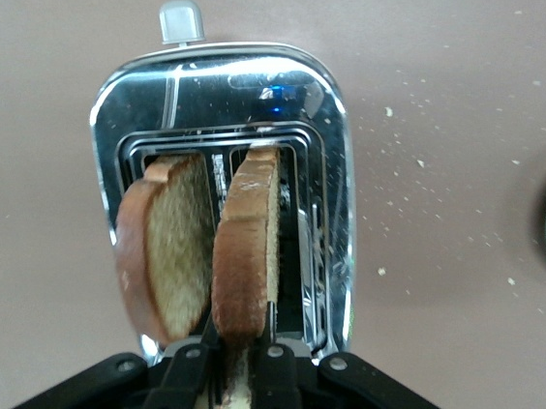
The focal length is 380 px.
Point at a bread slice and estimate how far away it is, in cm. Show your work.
Location: (165, 229)
Endpoints: (164, 157), (164, 346)
Apparent span = 346 - 157 = 189 px
Actual span: about 10.7 cm
Depth = focal length * actual span / apparent span = 380 * 10.7 / 189 = 21.5 cm
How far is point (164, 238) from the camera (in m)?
0.20
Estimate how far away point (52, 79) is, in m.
0.38
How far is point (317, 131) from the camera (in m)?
0.20
